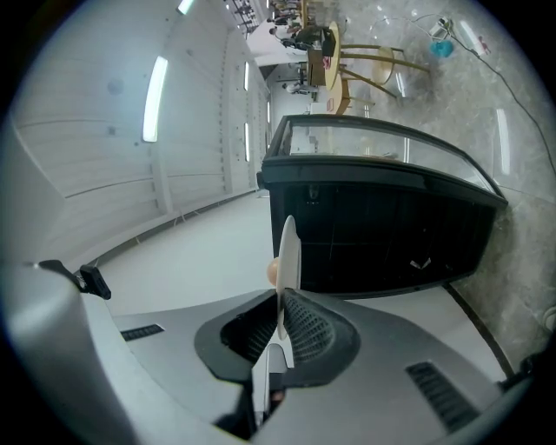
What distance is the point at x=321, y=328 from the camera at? 60 mm
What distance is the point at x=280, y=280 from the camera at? 99 mm
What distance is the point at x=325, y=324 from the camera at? 58 mm
